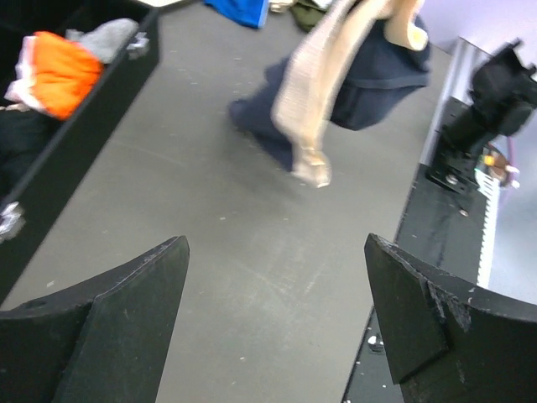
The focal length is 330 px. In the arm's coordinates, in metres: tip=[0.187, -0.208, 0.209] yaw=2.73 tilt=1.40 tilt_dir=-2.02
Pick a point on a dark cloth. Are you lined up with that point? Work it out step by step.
Dark cloth: pixel (387, 71)
Where the gripper would land if lowered straight down: (229, 320)
Error right in the image ≈ 0.094 m
Error up in the image ≈ 0.160 m
Image right, in the arm's axes = (cos(yaw), sin(yaw)) = (cos(2.73), sin(2.73)) = (-0.916, 0.400)
Image up, in the arm's axes = (-sin(yaw), cos(yaw)) = (-0.400, -0.916)
Move = error right · image right + error up · image up = 0.094 · (-0.916, 0.400) + 0.160 · (-0.400, -0.916) = (-0.150, -0.109) m
New position = tip + move = (0.187, -0.208) + (-0.150, -0.109) = (0.037, -0.317) m
Distance to move = √((-0.150)² + (-0.109)²) = 0.185 m
Lined up (within 0.02 m)? 0.185 ≥ 0.02, so no
